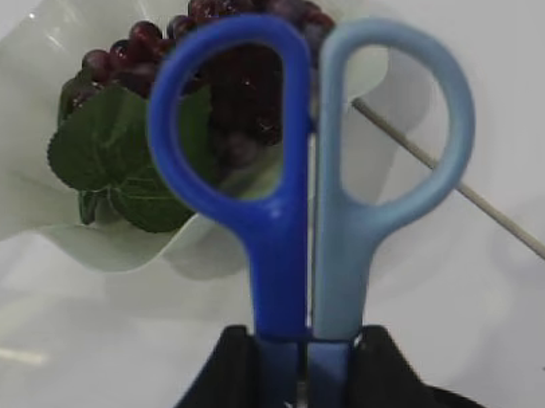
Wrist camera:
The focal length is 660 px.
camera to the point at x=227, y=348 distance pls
around 4.2in

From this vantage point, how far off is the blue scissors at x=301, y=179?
around 4.2in

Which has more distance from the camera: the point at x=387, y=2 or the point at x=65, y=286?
the point at x=387, y=2

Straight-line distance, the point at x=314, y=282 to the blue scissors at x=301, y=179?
around 0.7in

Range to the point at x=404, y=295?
around 10.9in

